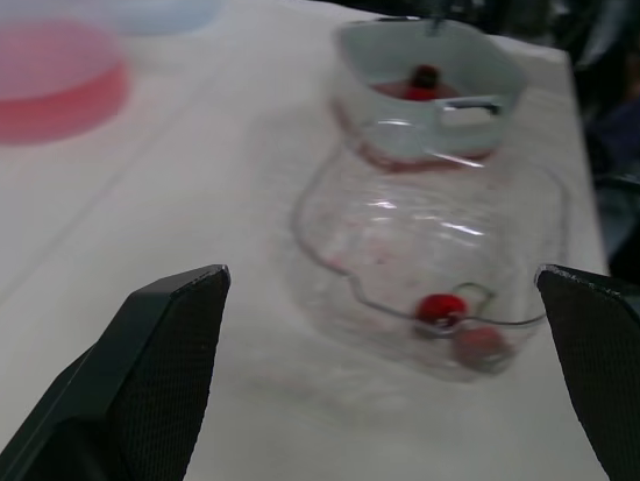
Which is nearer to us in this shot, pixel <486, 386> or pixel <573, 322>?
pixel <573, 322>

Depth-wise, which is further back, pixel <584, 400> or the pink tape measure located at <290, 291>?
No pink tape measure in view.

